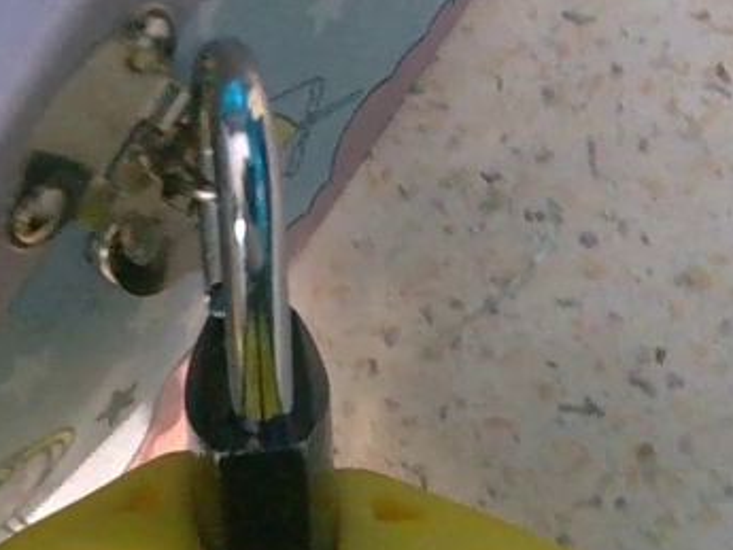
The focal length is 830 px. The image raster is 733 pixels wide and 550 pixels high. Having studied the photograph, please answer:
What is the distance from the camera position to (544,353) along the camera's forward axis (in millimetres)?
117

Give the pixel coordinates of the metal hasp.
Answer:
(107, 187)

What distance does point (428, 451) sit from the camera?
0.118 meters

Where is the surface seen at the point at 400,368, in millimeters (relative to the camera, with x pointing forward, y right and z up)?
(120, 5, -13)

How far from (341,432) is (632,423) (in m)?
0.038

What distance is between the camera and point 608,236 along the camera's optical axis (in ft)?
0.387

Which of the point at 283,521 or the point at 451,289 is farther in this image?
the point at 451,289

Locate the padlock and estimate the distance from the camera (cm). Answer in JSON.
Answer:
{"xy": [264, 400], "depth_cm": 6.8}

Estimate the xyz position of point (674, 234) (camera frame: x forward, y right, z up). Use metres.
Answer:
(0.116, 0.041, 0.006)

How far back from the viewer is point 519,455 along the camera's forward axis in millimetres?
115

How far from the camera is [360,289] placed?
0.123 m

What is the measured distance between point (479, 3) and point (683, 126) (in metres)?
0.035

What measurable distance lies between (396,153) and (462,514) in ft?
0.197

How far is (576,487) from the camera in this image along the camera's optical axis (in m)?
0.114

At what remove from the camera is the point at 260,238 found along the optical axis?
0.065m

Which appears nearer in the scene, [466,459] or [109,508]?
[109,508]

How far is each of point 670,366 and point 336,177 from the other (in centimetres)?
5.1

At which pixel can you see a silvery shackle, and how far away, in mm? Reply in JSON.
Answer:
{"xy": [243, 198], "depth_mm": 64}

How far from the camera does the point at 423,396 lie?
0.391 feet
